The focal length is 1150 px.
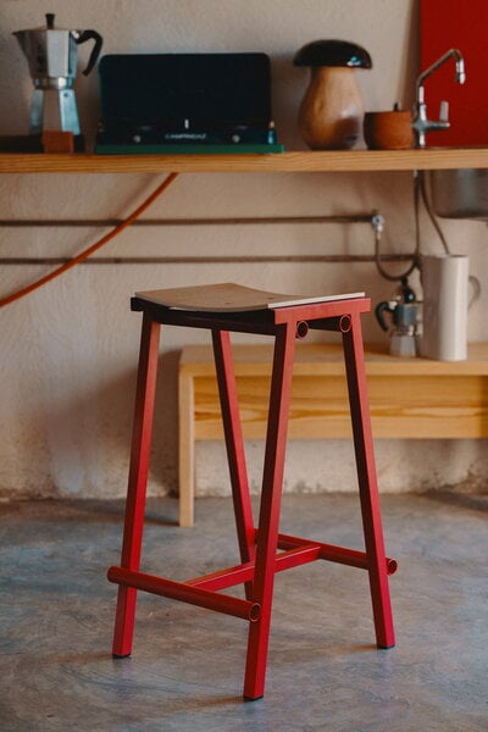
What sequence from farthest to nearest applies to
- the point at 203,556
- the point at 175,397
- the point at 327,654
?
the point at 175,397 → the point at 203,556 → the point at 327,654

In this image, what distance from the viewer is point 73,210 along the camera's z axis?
3646mm

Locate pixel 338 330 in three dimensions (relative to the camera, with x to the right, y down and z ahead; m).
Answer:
(0.19, -0.07, 2.35)

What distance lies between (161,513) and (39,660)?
3.79 feet

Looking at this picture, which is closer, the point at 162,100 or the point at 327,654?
the point at 327,654

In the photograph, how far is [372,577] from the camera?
8.13ft

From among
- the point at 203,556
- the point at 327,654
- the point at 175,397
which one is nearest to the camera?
the point at 327,654

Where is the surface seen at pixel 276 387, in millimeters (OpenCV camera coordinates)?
(63, 41, 2236)

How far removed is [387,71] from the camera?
140 inches

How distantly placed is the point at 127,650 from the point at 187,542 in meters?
0.82

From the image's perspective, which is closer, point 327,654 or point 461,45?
point 327,654

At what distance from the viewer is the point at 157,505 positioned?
3.69 metres

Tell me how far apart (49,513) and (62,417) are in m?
0.33

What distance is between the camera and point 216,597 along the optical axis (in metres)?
2.28

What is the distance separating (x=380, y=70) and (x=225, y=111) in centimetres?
55

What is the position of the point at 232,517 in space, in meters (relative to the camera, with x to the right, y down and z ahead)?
(-0.04, 0.47, 3.54)

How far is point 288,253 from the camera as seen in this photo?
368cm

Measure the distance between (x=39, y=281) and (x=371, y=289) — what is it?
106 cm

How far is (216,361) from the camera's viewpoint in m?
2.62

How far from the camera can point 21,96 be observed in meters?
3.56

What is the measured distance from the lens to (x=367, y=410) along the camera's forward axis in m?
2.43

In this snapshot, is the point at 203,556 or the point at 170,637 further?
the point at 203,556

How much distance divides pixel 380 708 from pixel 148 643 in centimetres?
59
